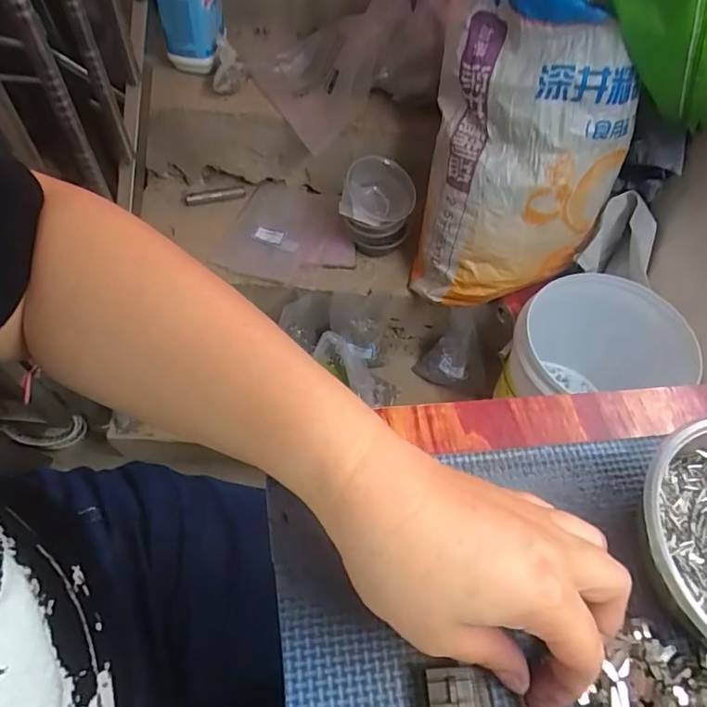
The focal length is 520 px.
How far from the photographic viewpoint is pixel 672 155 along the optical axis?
2.954 feet

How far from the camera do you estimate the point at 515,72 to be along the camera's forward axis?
28.68 inches

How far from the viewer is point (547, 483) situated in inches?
10.75

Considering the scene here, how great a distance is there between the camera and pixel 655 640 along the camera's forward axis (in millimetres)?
231

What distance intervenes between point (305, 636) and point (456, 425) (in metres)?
0.134

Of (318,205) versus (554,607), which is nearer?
(554,607)

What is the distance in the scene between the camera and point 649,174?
2.995ft

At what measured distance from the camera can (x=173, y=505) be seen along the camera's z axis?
1.347 ft

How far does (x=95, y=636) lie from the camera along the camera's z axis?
10.89 inches

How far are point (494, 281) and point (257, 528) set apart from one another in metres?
0.612

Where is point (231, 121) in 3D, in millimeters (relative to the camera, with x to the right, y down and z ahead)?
(-242, -462, 1026)

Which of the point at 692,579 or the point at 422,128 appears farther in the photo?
the point at 422,128

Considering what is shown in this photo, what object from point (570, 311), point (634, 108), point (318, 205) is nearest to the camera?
point (634, 108)

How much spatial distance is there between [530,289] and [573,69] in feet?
1.144

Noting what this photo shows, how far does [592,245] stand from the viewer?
0.843 meters

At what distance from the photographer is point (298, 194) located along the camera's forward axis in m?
1.107

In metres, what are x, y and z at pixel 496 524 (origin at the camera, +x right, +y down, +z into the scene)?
(0.053, 0.063, 0.190)

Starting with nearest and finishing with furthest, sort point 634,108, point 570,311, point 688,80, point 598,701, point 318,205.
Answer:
point 598,701 < point 688,80 < point 634,108 < point 570,311 < point 318,205

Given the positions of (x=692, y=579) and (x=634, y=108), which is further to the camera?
(x=634, y=108)

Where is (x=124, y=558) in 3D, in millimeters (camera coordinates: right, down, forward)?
(-157, 141, 355)

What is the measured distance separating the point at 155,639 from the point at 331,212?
0.895m

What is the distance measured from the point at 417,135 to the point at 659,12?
0.459 meters

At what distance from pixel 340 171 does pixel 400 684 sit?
989mm
